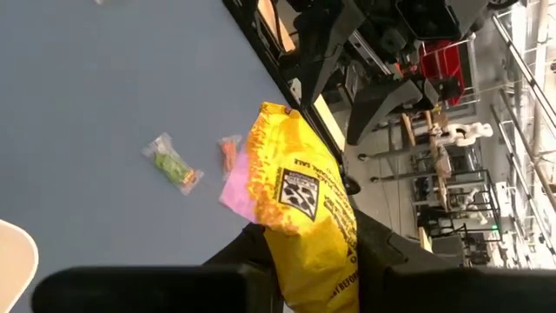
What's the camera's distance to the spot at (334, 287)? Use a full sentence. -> Measured from the camera, the spot at (334, 287) is 7.1cm away.
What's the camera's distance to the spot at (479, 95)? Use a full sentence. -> Measured from the camera, the spot at (479, 95) is 428.8cm away.
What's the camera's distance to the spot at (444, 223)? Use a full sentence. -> Measured from the camera, the spot at (444, 223) is 428.7cm away.
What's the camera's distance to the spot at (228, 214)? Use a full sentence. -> Measured from the camera, the spot at (228, 214) is 42.1cm away.
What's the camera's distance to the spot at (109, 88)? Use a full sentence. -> Measured from the camera, the spot at (109, 88) is 30.1cm away.
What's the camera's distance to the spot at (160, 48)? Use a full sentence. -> Measured from the camera, the spot at (160, 48) is 36.8cm away.
